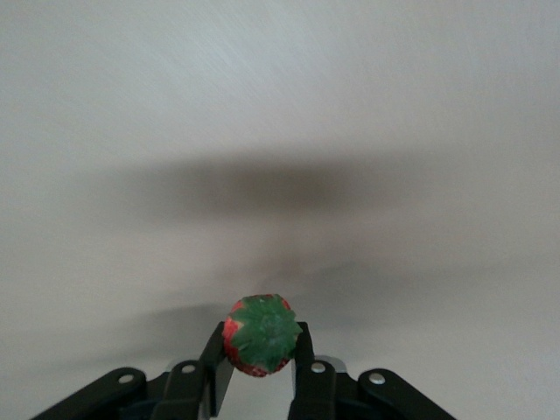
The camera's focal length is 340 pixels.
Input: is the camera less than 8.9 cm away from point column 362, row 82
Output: no
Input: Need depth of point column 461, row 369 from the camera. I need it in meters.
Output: The camera is 0.190 m from point column 461, row 369.
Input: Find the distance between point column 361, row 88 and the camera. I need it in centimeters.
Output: It's roughly 14.7 cm from the lens.
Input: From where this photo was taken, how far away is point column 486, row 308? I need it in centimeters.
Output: About 18.0 cm from the camera.
